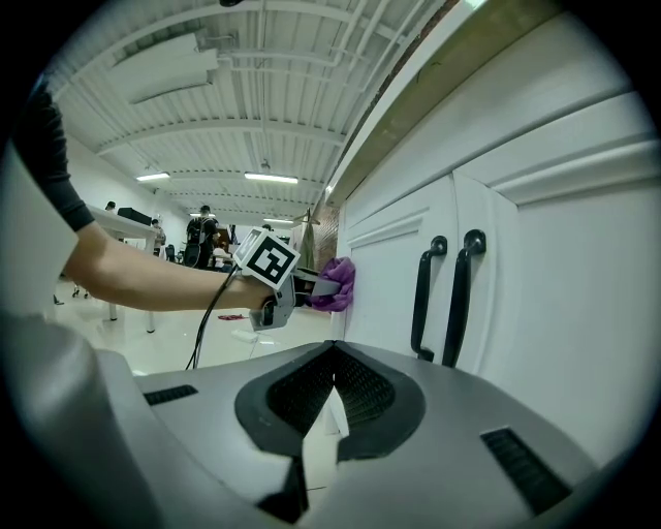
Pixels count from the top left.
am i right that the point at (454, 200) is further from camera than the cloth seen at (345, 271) nope
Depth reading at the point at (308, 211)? 232.0 cm from the camera.
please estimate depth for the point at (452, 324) Maybe 8.5 cm.
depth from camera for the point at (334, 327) About 40.0 cm from the camera.
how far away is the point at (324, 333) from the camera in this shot About 135.3 cm.
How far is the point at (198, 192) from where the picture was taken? 374.2 cm or so.
